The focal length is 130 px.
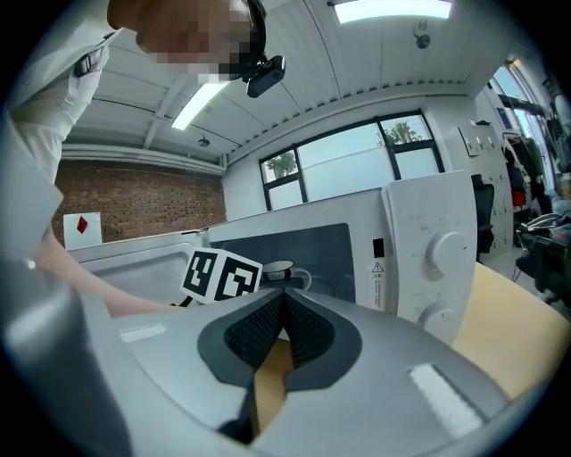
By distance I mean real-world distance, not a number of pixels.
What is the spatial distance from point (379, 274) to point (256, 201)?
2898 mm

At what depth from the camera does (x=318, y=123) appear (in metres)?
2.099

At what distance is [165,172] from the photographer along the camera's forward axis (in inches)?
79.27

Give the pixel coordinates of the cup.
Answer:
[278,267]

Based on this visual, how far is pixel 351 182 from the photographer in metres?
2.121

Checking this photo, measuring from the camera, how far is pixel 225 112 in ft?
5.437

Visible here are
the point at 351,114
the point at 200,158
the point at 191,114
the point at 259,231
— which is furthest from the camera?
the point at 200,158

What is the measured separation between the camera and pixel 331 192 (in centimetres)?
229.3

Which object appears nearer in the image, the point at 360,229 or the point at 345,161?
the point at 360,229

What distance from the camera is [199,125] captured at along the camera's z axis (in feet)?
5.656

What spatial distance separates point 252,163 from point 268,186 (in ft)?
2.156

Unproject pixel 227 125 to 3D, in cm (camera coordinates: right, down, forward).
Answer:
(-104.0, -181.3, 197.1)

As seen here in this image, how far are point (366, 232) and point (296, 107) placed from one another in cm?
274.2

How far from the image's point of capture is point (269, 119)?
2098 millimetres

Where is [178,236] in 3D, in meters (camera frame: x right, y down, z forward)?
(-0.213, 0.021, 0.227)

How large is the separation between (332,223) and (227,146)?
3258 mm

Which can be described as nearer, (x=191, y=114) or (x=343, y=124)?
(x=191, y=114)

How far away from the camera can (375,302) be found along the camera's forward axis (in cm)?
14.2
